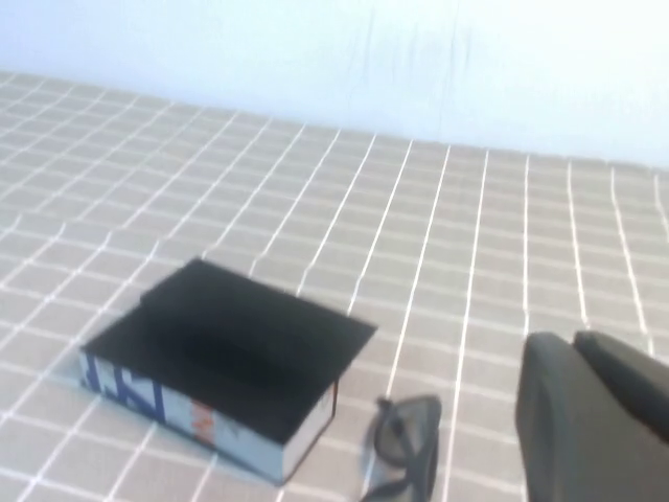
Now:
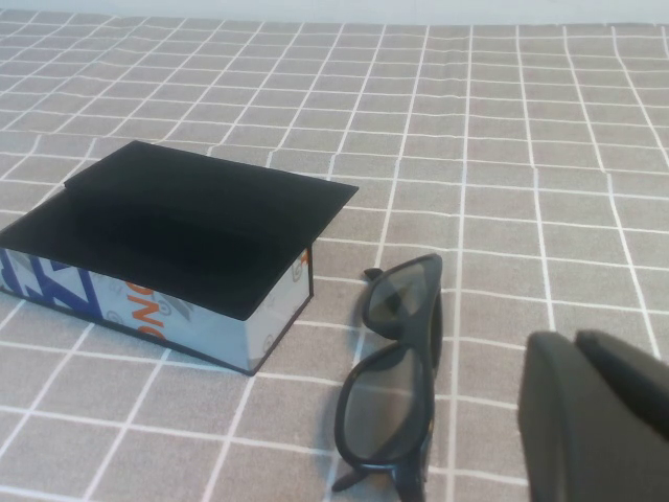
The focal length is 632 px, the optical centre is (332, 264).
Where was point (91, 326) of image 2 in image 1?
[155, 426]
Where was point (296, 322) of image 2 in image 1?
[320, 440]
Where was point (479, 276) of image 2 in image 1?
[471, 413]
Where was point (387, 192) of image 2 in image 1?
[401, 322]
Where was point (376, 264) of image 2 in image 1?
[387, 391]
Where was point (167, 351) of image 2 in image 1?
[216, 457]
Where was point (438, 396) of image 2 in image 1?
out of view
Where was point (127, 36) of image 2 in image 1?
[184, 127]
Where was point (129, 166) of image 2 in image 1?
[193, 286]
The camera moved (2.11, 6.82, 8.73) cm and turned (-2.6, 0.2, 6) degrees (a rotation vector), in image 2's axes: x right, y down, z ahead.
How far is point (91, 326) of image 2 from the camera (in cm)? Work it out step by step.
Match in image 1: (155, 426)
Lens distortion: small
Corrected for the turn = (155, 426) rotated by (2.6, -0.2, -6) degrees = (171, 413)
Parallax in y = 413 - 326 = 87 px
Pixels from centre = 413 - 264 = 149 px
Depth = (focal length * move down - pixels from centre * move ahead) / parallax = (632 * 6.82 - 149 * 8.73) / 87 = (4310.24 - 1300.77) / 87 = 3009.47 / 87 = 34.6 cm
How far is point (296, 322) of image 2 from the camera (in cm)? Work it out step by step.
Match in image 1: (320, 440)
Lens distortion: small
Corrected for the turn = (320, 440) rotated by (2.6, -0.2, -6) degrees = (335, 410)
Parallax in y = 410 - 322 = 88 px
Pixels from centre = 410 - 264 = 146 px
Depth = (focal length * move down - pixels from centre * move ahead) / parallax = (632 * 6.82 - 146 * 8.73) / 88 = (4310.24 - 1274.58) / 88 = 3035.66 / 88 = 34.5 cm
